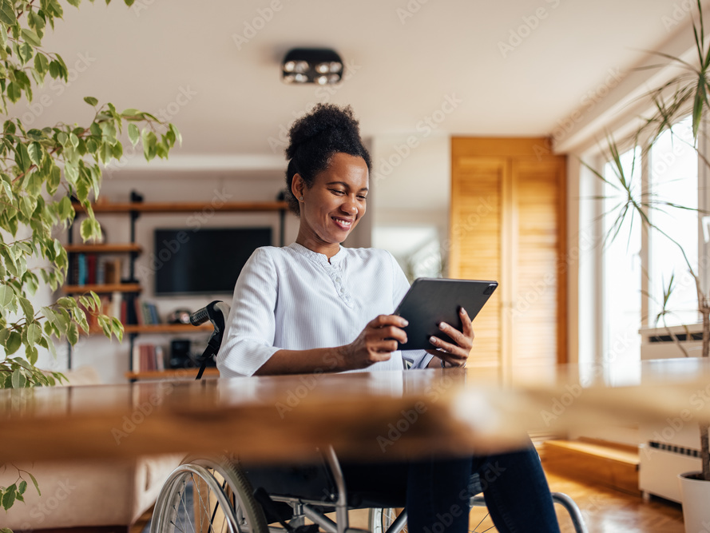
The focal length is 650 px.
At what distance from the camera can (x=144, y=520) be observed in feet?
10.9

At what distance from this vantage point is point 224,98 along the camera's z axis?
4590mm

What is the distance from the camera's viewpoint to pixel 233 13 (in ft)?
11.1

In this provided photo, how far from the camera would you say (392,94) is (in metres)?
4.54

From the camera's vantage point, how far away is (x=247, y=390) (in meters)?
0.38

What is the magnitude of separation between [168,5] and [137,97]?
137 centimetres

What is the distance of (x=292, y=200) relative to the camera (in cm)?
170

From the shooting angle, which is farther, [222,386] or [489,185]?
[489,185]

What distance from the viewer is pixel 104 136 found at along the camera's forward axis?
1.61 m

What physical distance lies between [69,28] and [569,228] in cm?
399

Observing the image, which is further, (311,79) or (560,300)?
(560,300)

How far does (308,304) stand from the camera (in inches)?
55.2

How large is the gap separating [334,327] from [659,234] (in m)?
3.49

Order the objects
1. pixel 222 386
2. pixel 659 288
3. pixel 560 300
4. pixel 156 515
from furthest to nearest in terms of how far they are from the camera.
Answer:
pixel 560 300 > pixel 659 288 > pixel 156 515 > pixel 222 386

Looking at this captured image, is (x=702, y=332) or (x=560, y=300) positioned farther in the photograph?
(x=560, y=300)

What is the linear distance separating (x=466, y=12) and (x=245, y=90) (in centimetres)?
172

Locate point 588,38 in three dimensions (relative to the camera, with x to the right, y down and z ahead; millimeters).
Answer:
(1318, -1286, 3661)

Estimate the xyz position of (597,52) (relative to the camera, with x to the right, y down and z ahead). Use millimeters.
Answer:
(1440, -1269, 3842)

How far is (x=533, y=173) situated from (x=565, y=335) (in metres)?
1.39

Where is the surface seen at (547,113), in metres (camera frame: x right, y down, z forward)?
(1.46, -1.16, 4.93)

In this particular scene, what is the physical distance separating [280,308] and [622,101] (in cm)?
365

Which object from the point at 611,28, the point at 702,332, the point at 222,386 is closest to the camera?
the point at 222,386

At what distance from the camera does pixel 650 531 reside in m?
2.92
